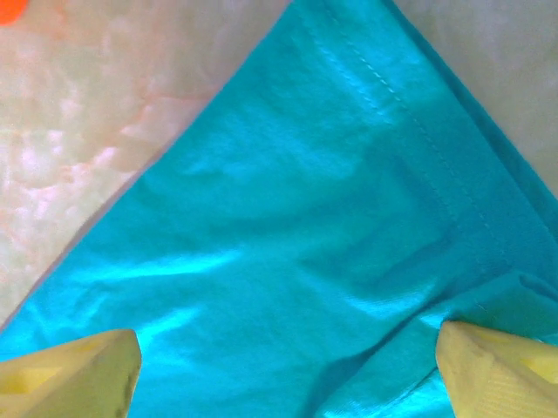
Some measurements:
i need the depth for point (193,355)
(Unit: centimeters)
approximately 14.9 cm
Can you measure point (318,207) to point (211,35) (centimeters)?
approximately 7.2 cm
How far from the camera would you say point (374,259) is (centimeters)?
approximately 10.8 cm
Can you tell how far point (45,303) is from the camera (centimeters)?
approximately 19.0 cm
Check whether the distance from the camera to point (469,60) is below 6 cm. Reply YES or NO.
NO
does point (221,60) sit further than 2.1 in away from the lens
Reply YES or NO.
YES
